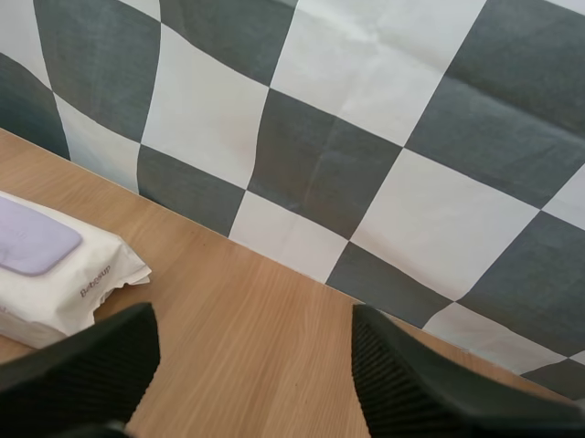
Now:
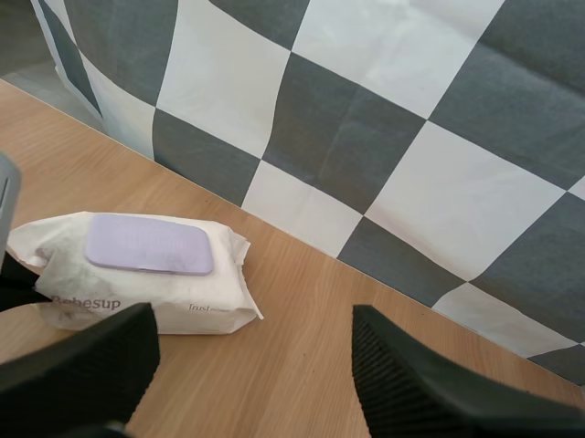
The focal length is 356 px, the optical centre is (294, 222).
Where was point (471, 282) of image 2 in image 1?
[458, 301]
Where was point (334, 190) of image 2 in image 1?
[318, 217]
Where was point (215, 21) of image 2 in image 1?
[195, 61]
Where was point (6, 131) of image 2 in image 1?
out of view
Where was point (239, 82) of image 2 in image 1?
[221, 117]
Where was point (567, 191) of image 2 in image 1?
[540, 209]
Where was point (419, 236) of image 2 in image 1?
[404, 259]
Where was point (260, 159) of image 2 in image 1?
[245, 189]
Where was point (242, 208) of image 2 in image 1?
[229, 238]
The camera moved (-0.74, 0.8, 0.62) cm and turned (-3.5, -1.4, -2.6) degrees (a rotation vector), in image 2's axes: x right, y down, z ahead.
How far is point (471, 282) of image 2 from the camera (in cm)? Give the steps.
In image 1: (458, 301)
Lens distortion: small
Without the rotation = (458, 301) rotated by (3.5, 1.4, 2.6) degrees = (463, 287)
Disparity in x = 463 - 471 = -8 px, too small to triangulate
Depth by eye ≈ 45.0 cm
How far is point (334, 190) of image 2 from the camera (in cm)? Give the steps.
In image 1: (318, 217)
Lens distortion: small
Without the rotation = (318, 217) rotated by (3.5, 1.4, 2.6) degrees = (328, 196)
Disparity in x = 328 - 334 = -6 px, too small to triangulate
Depth by eye ≈ 45.8 cm
